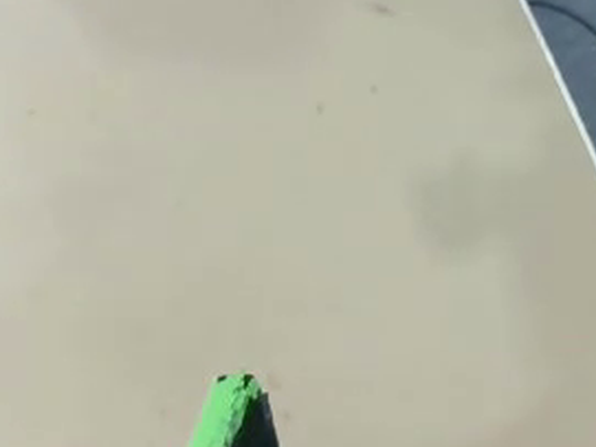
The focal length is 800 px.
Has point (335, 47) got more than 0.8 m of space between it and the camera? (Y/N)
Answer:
N
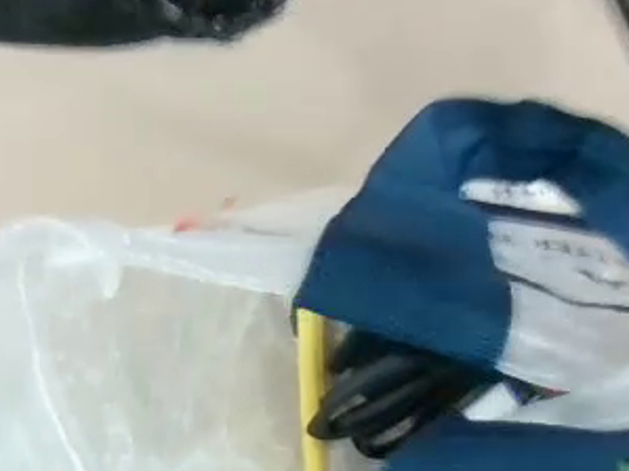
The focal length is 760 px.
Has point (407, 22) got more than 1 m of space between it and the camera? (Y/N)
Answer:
N
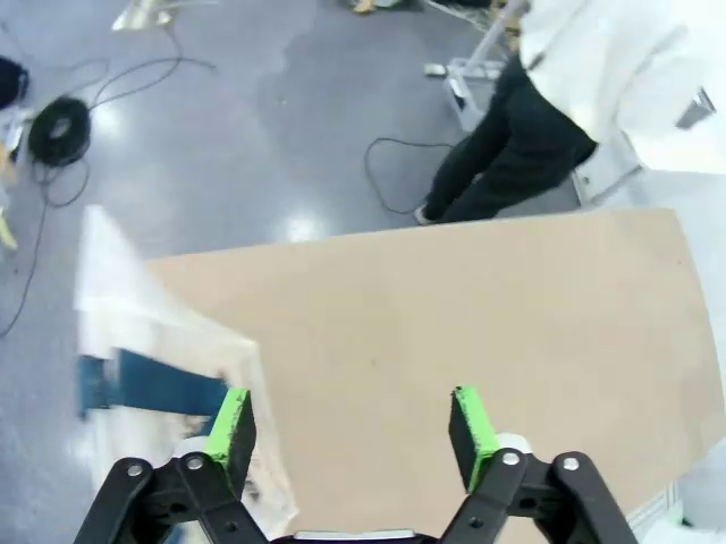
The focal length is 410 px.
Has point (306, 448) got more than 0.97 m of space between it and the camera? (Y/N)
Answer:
N
